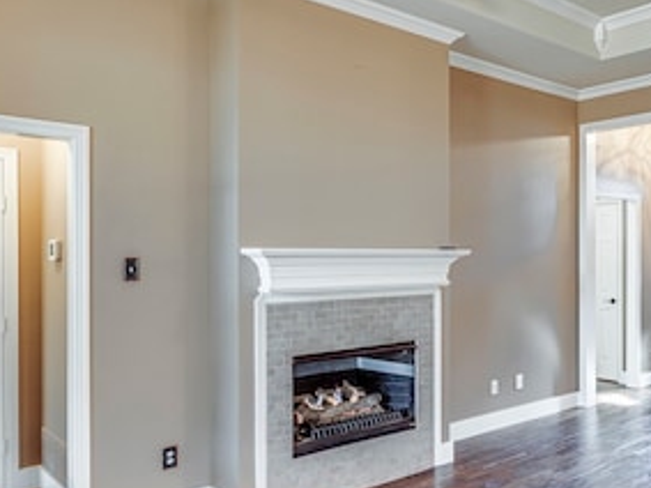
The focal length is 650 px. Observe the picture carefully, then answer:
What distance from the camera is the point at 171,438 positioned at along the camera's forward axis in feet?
12.9

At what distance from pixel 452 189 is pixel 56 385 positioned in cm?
297

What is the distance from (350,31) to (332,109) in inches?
20.8

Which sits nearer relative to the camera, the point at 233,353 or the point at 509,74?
the point at 233,353

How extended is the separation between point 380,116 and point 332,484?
91.9 inches

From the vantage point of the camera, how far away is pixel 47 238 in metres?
4.55

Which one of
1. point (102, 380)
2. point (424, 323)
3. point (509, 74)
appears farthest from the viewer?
point (509, 74)

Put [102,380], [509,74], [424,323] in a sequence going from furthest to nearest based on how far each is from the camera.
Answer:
[509,74] > [424,323] > [102,380]

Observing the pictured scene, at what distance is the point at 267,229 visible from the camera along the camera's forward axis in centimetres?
386

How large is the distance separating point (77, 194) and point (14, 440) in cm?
184

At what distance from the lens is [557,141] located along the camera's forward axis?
580cm

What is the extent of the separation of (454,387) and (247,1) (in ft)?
10.2

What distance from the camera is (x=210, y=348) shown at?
4.03 metres

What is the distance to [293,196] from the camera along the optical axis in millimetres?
3940

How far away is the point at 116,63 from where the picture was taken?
384cm

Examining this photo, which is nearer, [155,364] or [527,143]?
[155,364]

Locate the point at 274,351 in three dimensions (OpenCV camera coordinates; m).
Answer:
(-0.25, 0.61, 3.83)

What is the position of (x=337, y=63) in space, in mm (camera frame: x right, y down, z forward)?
(112, -1104, 4119)

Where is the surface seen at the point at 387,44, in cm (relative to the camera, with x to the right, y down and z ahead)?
(44, -130, 432)

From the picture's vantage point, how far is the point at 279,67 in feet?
12.8

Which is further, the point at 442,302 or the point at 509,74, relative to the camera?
the point at 509,74

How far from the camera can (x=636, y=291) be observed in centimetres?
659

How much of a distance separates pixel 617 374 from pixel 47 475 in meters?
5.51
